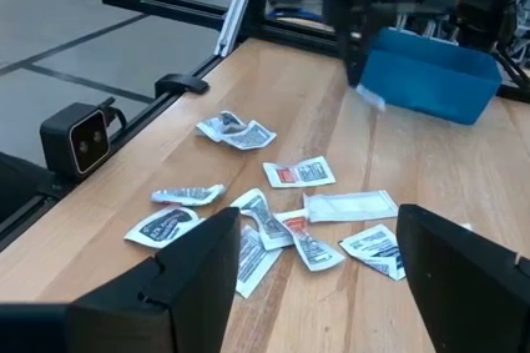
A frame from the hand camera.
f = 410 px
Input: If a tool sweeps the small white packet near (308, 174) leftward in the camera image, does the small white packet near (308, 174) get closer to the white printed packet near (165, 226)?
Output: yes
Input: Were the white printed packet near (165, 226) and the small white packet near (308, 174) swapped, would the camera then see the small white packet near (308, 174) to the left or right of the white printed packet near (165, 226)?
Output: left
